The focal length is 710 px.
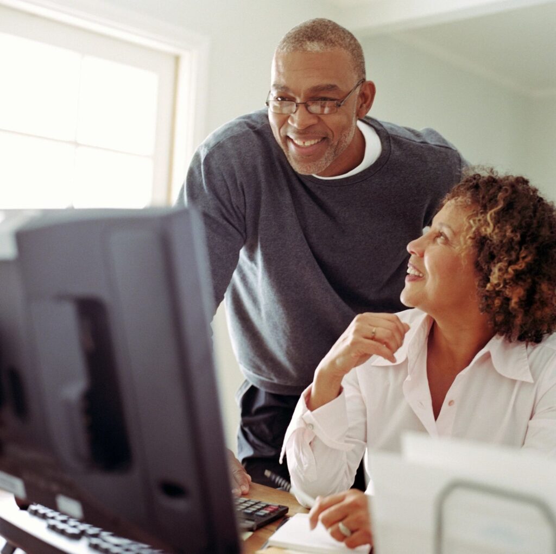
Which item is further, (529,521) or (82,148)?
(82,148)

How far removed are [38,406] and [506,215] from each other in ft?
3.47

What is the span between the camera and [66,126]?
10.2 ft

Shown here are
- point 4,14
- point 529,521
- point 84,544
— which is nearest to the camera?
point 529,521

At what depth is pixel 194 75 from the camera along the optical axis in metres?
3.38

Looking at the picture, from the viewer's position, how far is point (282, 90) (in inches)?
67.2

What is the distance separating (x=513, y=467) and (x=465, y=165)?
149cm

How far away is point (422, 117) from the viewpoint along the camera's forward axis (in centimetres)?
494

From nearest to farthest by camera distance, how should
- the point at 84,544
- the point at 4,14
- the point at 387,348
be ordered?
the point at 84,544
the point at 387,348
the point at 4,14

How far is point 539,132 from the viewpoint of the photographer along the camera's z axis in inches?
249

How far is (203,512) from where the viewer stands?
25.7 inches

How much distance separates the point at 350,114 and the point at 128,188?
5.85ft

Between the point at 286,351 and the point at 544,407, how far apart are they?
2.40 ft

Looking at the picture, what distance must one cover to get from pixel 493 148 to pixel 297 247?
179 inches

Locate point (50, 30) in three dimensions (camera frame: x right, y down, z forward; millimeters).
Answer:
(-942, -1021, 2953)

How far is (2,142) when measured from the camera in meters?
2.91

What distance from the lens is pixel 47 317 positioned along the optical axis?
71cm

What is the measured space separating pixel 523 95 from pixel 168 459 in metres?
6.28

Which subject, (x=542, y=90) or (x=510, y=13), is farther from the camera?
(x=542, y=90)

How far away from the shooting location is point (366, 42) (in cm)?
439

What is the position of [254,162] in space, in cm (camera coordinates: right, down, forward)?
(-6, -30, 183)

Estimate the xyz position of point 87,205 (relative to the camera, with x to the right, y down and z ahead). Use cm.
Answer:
(-84, -32, 316)

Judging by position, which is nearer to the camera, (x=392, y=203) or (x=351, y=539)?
(x=351, y=539)
